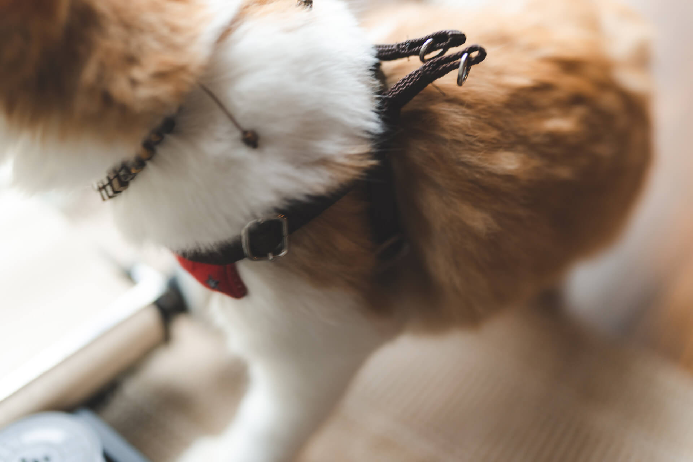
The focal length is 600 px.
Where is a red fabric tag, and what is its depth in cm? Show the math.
Position in the image: (216, 277)
Edge pixels: (176, 257), (247, 291)
Size in pixels = sqrt((247 - 176)^2 + (291 - 257)^2) = 79 px
Actual size ≈ 4.8 cm
Depth = focal length * actual size / size in pixels = 600 * 4.8 / 79 = 36.5 cm
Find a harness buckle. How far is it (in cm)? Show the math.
Position in the image: (266, 238)
Edge pixels: (243, 249), (288, 227)
Size in pixels = sqrt((288 - 243)^2 + (249 - 227)^2) = 50 px
Actual size ≈ 2.8 cm
Depth = focal length * actual size / size in pixels = 600 * 2.8 / 50 = 33.6 cm
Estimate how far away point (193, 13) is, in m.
0.30
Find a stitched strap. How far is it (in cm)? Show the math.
Position in the image: (427, 77)
Edge pixels: (383, 104), (482, 46)
Size in pixels = sqrt((482 - 383)^2 + (104 - 46)^2) = 115 px
Actual size ≈ 6.7 cm
Depth = focal length * actual size / size in pixels = 600 * 6.7 / 115 = 35.0 cm
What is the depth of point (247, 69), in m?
0.31
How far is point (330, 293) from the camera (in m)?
0.39
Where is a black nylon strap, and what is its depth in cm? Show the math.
Position in the image: (417, 45)
Edge pixels: (375, 55), (466, 36)
Size in pixels = sqrt((466 - 375)^2 + (55 - 36)^2) = 93 px
Actual size ≈ 5.6 cm
Depth = focal length * actual size / size in pixels = 600 * 5.6 / 93 = 36.1 cm
